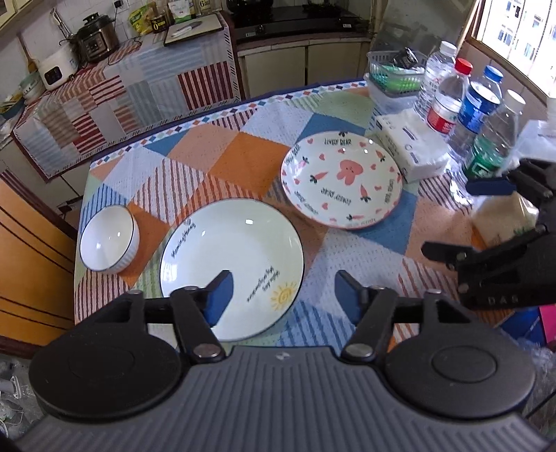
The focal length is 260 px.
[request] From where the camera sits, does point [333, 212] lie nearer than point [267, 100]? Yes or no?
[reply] yes
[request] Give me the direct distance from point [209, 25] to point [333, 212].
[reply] 43.0 inches
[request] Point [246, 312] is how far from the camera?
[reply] 12.0 inches
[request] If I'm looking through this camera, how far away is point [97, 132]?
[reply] 43.0 inches
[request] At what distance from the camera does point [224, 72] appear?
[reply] 44.1 inches
